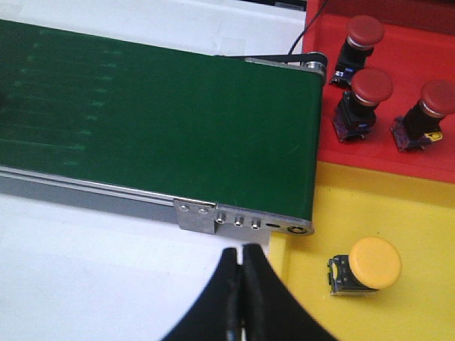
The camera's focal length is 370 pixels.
[request] What's the gripper-frame vertical offset between the gripper's line and the red plastic tray at 415,56?
A. up 4.3 cm
B. down 4.3 cm
[reply] A. up 4.3 cm
[request] fingertip offset to the yellow tray at 425,319 in gripper frame?
A. right 15.9 cm, up 16.3 cm, forward 16.6 cm
B. left 15.9 cm, down 16.3 cm, forward 16.6 cm
C. right 15.9 cm, down 16.3 cm, forward 16.6 cm
D. left 15.9 cm, up 16.3 cm, forward 16.6 cm
[reply] C. right 15.9 cm, down 16.3 cm, forward 16.6 cm
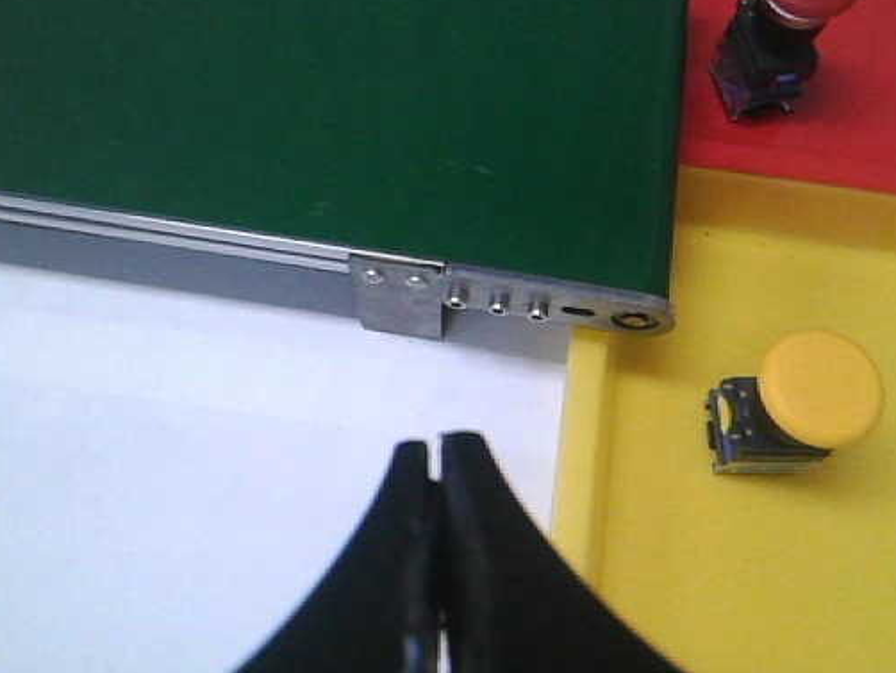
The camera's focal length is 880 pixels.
[request] What's the gripper-frame vertical offset between the gripper's line and the yellow tray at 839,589?
A. down 15.3 cm
B. up 15.3 cm
[reply] A. down 15.3 cm
